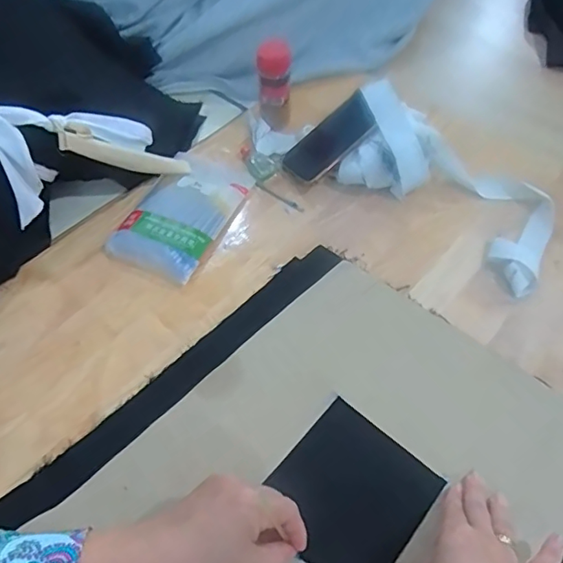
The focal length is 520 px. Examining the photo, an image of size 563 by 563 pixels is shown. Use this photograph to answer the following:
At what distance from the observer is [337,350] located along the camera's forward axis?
0.50 m

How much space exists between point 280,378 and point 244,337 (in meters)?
0.06

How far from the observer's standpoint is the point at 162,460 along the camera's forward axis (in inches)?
17.58

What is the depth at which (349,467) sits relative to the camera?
445 mm

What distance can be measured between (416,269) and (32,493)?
42.9 cm

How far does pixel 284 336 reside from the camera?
0.51m

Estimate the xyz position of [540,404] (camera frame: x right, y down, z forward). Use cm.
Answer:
(23.6, 11.2, 47.1)

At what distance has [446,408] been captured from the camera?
0.47m

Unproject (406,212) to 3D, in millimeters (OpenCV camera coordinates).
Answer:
(148, -82, 612)

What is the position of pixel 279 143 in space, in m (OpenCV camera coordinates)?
(-0.002, -0.181, 0.678)

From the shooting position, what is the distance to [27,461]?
1.504 ft

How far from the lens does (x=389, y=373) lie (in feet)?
1.58

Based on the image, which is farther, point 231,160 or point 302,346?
point 231,160

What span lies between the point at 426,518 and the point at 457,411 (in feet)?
0.32

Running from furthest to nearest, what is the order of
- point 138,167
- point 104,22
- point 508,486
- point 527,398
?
point 104,22, point 138,167, point 527,398, point 508,486

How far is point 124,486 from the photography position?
43.3 centimetres

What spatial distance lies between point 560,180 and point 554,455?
357 mm

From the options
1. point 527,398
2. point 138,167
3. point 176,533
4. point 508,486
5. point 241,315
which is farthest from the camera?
point 138,167

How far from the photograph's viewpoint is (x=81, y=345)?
1.725 ft

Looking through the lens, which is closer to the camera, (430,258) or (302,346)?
(302,346)

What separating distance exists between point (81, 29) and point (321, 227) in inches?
16.22

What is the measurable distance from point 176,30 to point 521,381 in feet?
2.11

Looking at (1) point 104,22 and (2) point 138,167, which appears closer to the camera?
(2) point 138,167
